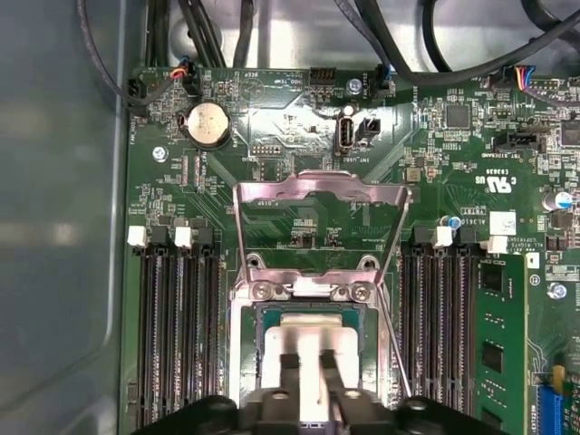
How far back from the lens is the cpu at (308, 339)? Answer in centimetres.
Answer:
Seen from the camera, the cpu at (308, 339) lies at a depth of 16.3 centimetres.
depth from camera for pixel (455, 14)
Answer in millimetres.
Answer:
From the viewpoint of this photo, pixel (455, 14) is 194 millimetres away.
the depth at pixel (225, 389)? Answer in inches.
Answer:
In camera coordinates, pixel (225, 389) has a depth of 6.7 inches.
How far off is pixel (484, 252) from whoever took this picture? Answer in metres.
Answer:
Pixel (484, 252) appears at a camera distance of 0.162 metres.
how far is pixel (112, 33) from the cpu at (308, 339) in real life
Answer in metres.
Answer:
As the crow flies, the cpu at (308, 339) to pixel (112, 33) is 0.166 metres.
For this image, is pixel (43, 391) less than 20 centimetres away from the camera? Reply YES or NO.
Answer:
YES
